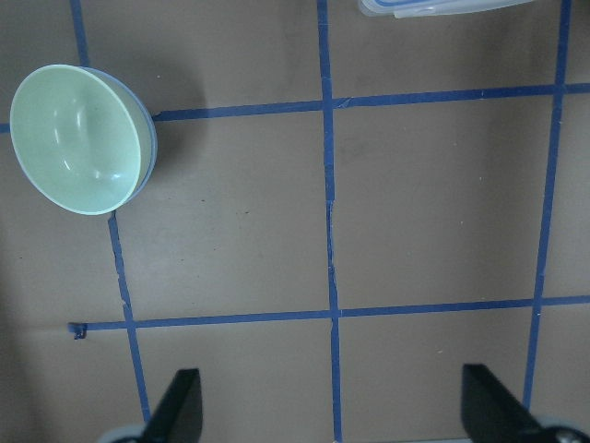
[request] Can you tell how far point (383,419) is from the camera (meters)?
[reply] That's 0.549 m.
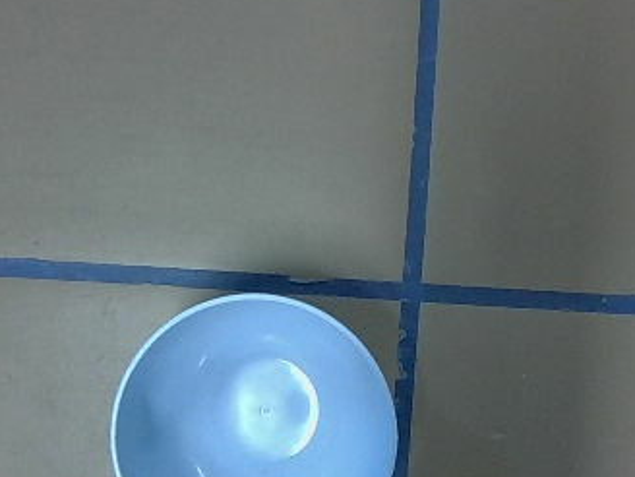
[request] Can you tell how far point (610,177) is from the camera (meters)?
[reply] That's 0.461 m.
